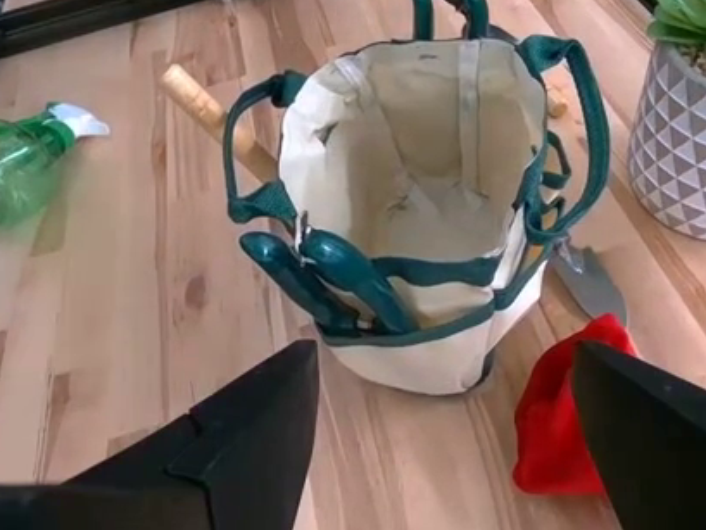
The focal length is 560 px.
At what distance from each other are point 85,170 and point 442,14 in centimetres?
39.7

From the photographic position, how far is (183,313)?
43.8 cm

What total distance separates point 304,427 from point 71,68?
2.325ft

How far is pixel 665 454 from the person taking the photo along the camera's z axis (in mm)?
72

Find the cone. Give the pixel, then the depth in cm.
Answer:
[563, 416], 27.6 cm

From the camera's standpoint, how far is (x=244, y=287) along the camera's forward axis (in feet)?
1.443

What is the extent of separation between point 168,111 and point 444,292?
445mm

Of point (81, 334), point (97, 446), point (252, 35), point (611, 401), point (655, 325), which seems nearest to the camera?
point (611, 401)

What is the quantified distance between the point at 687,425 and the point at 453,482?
0.279 metres

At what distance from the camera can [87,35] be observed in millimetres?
711

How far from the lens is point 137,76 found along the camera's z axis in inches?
25.13

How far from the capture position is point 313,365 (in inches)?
3.92

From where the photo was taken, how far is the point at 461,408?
347mm

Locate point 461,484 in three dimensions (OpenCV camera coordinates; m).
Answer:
(0.064, 0.128, 0.322)

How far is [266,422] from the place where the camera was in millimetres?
75

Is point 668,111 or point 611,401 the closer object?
point 611,401

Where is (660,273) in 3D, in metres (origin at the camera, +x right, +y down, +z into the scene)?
(0.212, 0.006, 0.366)

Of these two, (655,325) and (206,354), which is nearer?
(655,325)
